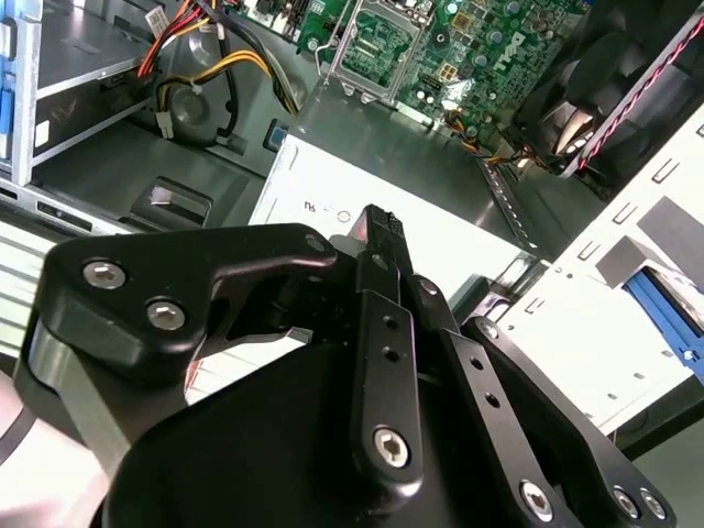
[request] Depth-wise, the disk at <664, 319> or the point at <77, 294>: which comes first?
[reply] The point at <77, 294>.
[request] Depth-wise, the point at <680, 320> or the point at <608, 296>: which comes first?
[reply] The point at <680, 320>.
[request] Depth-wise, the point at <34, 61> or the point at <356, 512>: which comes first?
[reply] The point at <356, 512>.
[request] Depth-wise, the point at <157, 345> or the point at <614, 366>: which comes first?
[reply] The point at <157, 345>.
